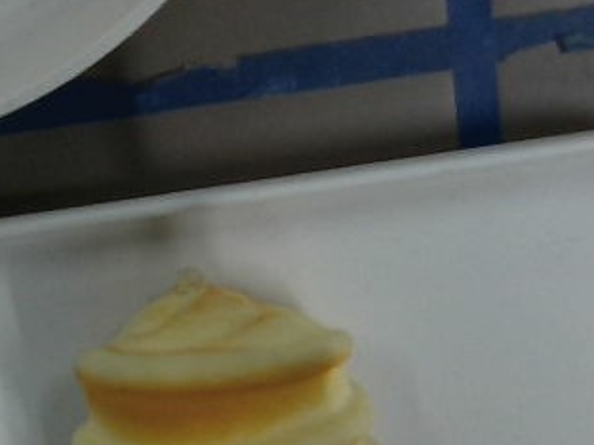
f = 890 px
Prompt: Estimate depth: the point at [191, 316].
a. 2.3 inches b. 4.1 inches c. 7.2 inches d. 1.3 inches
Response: c

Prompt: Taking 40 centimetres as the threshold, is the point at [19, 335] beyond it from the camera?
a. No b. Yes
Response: a

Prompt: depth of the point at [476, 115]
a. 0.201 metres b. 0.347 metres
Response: a

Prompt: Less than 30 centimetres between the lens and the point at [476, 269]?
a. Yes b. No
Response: a

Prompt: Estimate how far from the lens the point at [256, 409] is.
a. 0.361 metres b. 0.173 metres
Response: b

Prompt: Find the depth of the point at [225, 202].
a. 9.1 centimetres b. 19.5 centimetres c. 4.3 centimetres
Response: b

